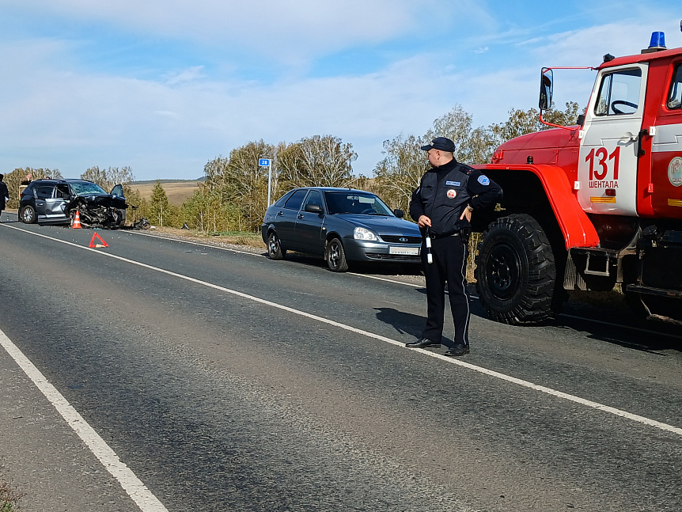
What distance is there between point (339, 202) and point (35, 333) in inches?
342

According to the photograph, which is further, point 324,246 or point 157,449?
point 324,246

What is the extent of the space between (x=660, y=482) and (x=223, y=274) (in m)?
10.5

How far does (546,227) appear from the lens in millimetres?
9635

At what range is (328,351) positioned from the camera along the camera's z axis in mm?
7815

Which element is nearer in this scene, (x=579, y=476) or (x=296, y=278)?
(x=579, y=476)

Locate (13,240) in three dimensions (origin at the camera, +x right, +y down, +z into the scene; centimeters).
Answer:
(-906, -41, 2190)

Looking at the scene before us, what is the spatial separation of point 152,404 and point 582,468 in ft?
9.70

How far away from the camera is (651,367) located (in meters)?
7.42

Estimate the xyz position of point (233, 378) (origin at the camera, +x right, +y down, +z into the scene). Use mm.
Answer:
(-885, 999, 6704)

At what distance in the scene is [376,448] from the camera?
5.02m

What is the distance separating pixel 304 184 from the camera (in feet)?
147

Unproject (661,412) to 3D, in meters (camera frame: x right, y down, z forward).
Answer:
(2.21, 1.08, 5.91)

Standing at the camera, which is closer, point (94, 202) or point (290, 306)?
point (290, 306)

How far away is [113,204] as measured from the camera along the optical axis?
2953 centimetres

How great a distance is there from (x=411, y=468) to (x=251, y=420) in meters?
1.32

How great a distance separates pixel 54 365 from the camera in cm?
708

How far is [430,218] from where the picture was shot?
768cm

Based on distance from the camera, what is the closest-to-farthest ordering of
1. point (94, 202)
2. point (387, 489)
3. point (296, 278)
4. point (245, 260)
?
1. point (387, 489)
2. point (296, 278)
3. point (245, 260)
4. point (94, 202)

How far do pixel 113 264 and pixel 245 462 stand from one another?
11783mm

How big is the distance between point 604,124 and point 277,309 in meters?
4.48

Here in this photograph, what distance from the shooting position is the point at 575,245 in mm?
8795

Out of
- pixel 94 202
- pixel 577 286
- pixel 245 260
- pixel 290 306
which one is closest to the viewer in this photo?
pixel 577 286
